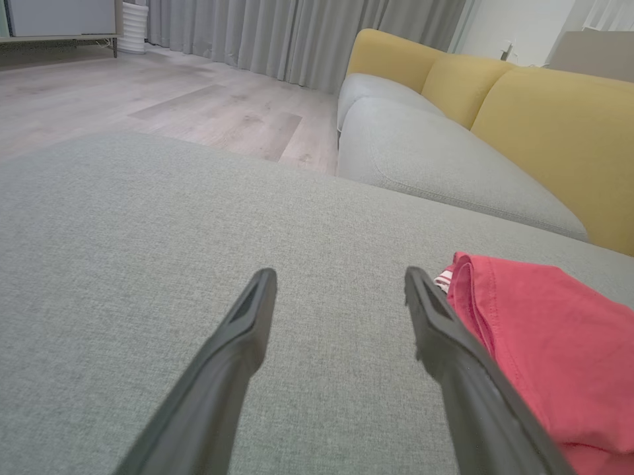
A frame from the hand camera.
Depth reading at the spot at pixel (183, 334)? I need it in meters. 0.20 metres
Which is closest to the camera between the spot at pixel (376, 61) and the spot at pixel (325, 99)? the spot at pixel (376, 61)
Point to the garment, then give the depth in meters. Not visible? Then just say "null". (576, 357), 0.20 metres
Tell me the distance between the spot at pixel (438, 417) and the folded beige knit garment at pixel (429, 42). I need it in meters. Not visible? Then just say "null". null
